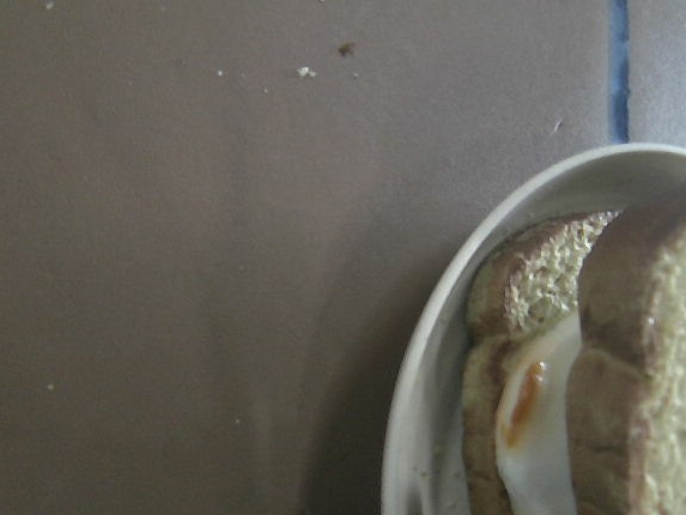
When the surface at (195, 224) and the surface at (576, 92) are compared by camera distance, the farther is the surface at (576, 92).
